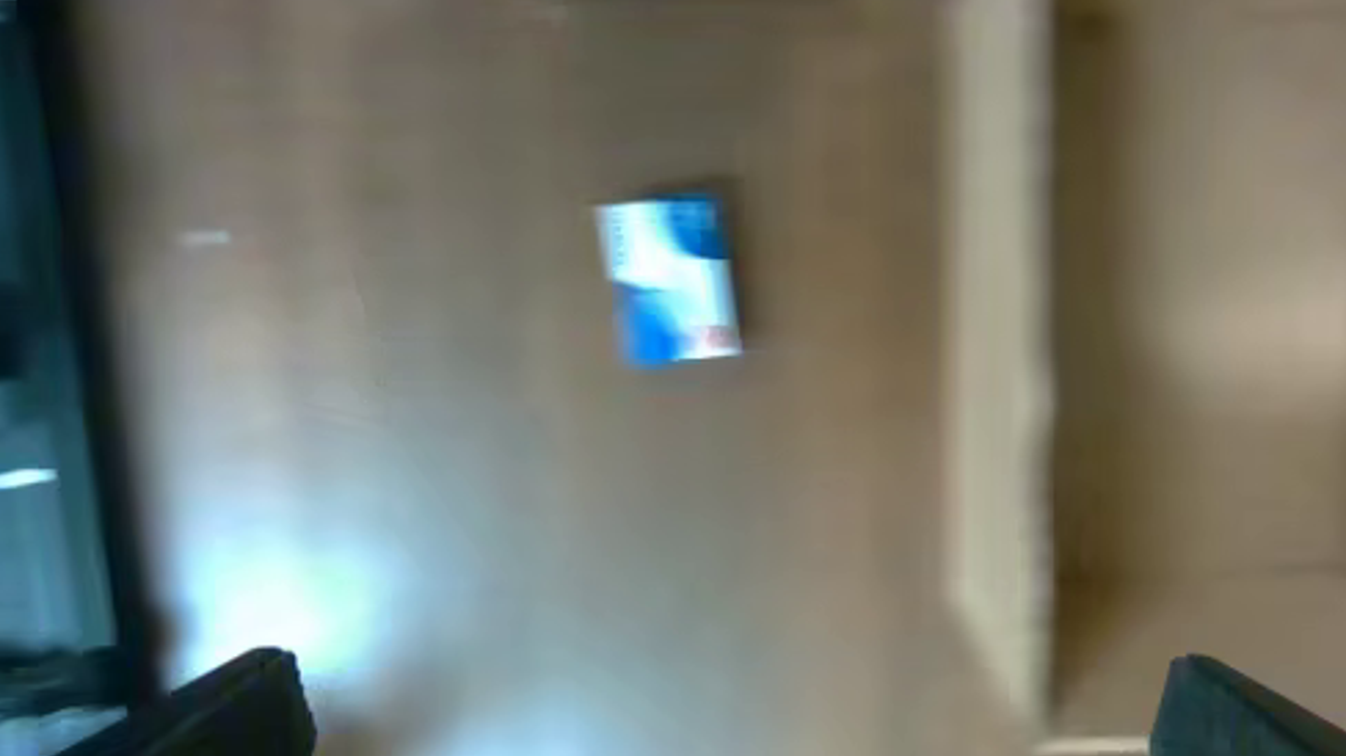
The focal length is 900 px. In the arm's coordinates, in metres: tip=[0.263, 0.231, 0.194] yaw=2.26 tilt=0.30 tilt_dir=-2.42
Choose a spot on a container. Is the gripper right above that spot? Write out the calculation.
Container: pixel (1245, 288)
Where the gripper would land: (746, 393)
Error right in the picture ≈ 0.163 m
Error up in the picture ≈ 0.036 m
Picture right, in the arm's axes = (cos(yaw), sin(yaw)) = (cos(2.26), sin(2.26)) = (-0.636, 0.772)
Picture up, in the arm's axes = (-sin(yaw), cos(yaw)) = (-0.772, -0.636)
Move = error right × picture right + error up × picture up = 0.163 × (-0.636, 0.772) + 0.036 × (-0.772, -0.636) = (-0.131, 0.103) m
New position = tip + move = (0.263, 0.231) + (-0.131, 0.103) = (0.132, 0.334) m
Distance to move = √((-0.131)² + 0.103²) = 0.167 m
Lined up (within 0.02 m)? 0.167 ≥ 0.02, so no
